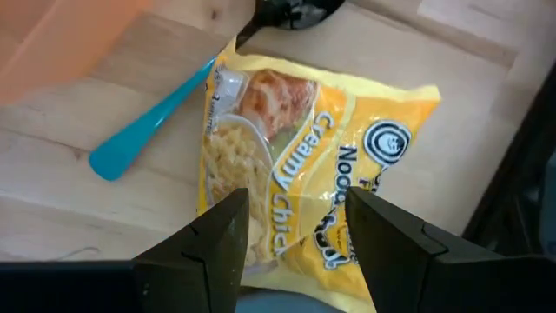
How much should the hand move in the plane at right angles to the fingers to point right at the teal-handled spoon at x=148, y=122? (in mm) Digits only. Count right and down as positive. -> (-88, -15)
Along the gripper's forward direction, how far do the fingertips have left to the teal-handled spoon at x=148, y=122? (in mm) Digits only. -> 67
